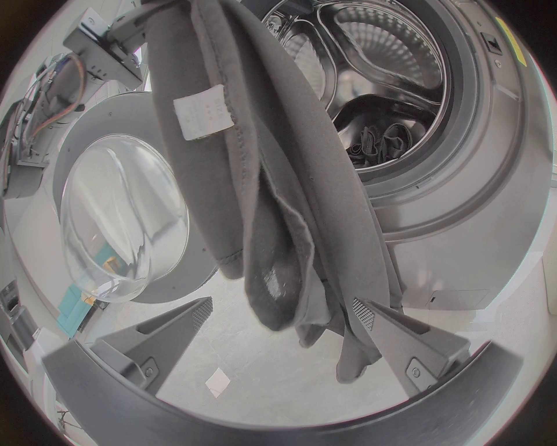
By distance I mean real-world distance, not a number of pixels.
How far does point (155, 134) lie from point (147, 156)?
3.9cm

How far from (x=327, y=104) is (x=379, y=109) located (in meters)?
0.14

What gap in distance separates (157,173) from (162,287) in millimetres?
243

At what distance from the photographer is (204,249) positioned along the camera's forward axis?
10.76 inches

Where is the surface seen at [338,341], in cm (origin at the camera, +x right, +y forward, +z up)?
(14.5, 29.0, -28.6)

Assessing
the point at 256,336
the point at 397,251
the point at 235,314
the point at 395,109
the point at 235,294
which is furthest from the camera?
the point at 235,294

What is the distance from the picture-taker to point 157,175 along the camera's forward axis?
0.19 m

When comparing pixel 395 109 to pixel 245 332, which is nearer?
pixel 395 109

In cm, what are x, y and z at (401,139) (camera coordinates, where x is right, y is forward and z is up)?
(18.5, 16.8, 12.5)

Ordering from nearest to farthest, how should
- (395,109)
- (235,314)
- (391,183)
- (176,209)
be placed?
(391,183)
(176,209)
(395,109)
(235,314)

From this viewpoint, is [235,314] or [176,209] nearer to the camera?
[176,209]

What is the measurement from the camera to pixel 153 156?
188 millimetres

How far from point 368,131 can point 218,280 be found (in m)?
0.79

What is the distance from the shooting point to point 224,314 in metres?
0.51

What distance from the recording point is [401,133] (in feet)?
0.55

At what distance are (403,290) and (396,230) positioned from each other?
15.6 cm

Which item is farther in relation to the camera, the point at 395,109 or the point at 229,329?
the point at 229,329

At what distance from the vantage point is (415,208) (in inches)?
5.60

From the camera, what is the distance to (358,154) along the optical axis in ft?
0.88

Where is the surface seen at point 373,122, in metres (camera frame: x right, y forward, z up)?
(0.251, 0.314, 0.266)

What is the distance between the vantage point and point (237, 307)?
1.666ft

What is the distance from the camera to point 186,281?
282 mm

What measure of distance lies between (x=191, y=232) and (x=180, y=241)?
0.03 meters
